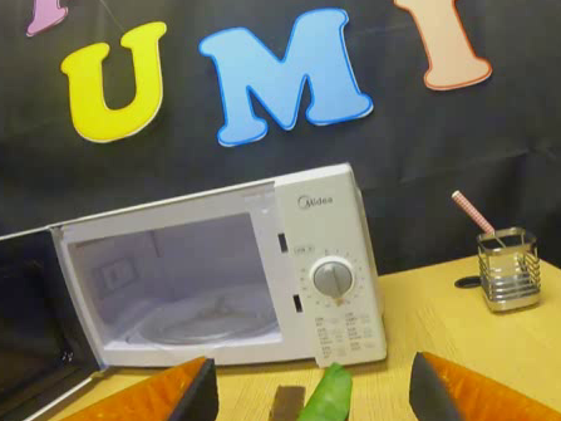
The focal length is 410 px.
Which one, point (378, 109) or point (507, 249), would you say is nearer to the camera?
point (507, 249)

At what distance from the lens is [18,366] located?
0.392m

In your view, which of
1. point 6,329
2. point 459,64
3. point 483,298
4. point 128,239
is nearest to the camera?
point 6,329

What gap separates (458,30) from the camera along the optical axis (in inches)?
28.49

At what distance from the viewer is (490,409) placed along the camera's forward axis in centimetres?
9.4

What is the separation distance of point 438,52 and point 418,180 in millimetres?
311

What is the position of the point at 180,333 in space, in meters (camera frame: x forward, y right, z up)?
(0.557, -0.147, -0.202)

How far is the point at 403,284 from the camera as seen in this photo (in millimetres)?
691

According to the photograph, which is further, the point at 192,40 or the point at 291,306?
the point at 192,40

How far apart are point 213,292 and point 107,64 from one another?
2.316 feet

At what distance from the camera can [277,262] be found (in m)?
0.434

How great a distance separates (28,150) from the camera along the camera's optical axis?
0.971m

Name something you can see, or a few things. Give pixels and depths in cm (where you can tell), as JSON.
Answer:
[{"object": "striped straw", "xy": [472, 213], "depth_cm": 51.2}, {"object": "green leaf", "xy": [315, 414]}, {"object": "small metal mesh cup", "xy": [510, 269]}, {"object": "round dial", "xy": [330, 277], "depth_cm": 38.9}, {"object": "glass turntable", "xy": [200, 323]}, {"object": "white microwave", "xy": [230, 275], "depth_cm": 69.0}]

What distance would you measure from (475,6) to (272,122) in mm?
531

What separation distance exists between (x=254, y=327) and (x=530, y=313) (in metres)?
0.350

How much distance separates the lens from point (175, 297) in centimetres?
70.7

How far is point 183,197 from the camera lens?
44.3cm

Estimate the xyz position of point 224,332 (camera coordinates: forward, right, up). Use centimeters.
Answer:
(52.7, -7.8, -18.7)
